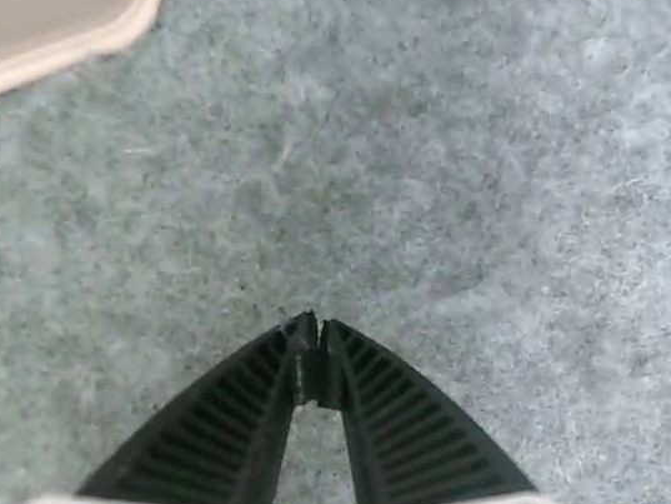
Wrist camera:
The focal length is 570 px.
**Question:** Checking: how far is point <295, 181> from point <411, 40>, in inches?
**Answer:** 1.8 inches

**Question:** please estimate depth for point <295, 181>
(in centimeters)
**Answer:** 13.7 centimeters

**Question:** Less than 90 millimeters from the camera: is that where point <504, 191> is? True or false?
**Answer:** false

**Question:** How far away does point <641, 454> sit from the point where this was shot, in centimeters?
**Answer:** 15.0 centimeters

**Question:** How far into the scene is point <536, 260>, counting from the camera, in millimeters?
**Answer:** 145 millimeters

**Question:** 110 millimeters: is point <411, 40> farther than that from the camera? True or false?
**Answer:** true

